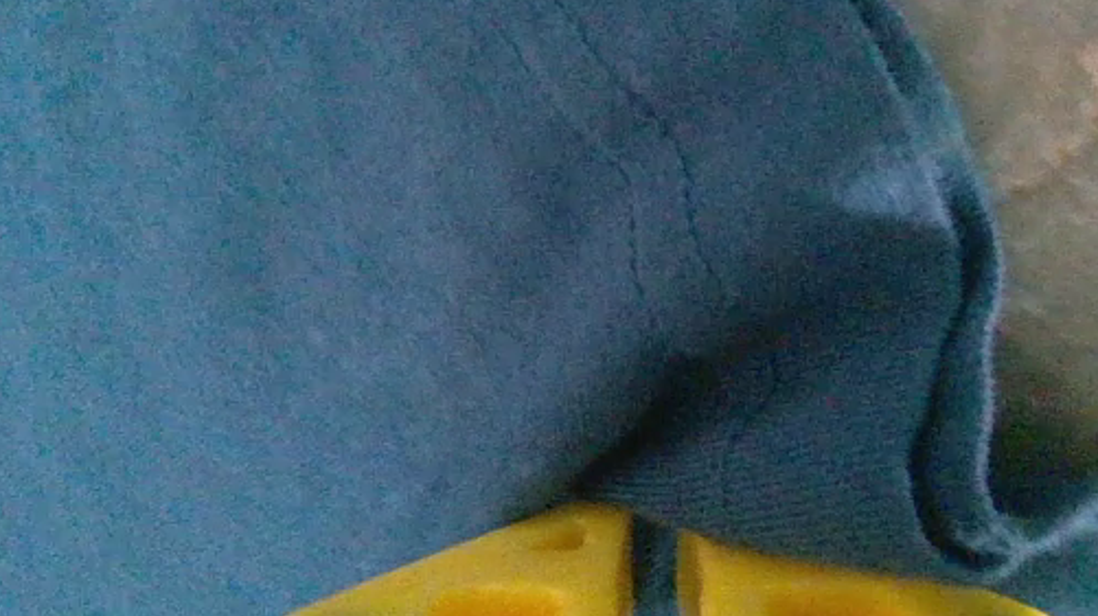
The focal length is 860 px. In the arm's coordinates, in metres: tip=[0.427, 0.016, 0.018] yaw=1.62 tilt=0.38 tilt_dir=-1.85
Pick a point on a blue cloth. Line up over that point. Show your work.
Blue cloth: at (448, 154)
Where the gripper would land: (663, 536)
Offset right in the image ≈ -0.021 m
Offset up in the image ≈ 0.042 m
Image right, in the arm's axes = (cos(yaw), sin(yaw)) = (cos(1.62), sin(1.62)) = (-0.049, 0.999)
Image up, in the arm's axes = (-sin(yaw), cos(yaw)) = (-0.999, -0.049)
Move = offset right × image right + offset up × image up = -0.021 × (-0.049, 0.999) + 0.042 × (-0.999, -0.049) = (-0.041, -0.023) m
New position = tip + move = (0.427, 0.016) + (-0.041, -0.023) = (0.386, -0.007) m
Length of the move = √((-0.041)² + (-0.023)²) = 0.047 m
Lined up to begin with (within 0.02 m)? 0.047 ≥ 0.02, so no
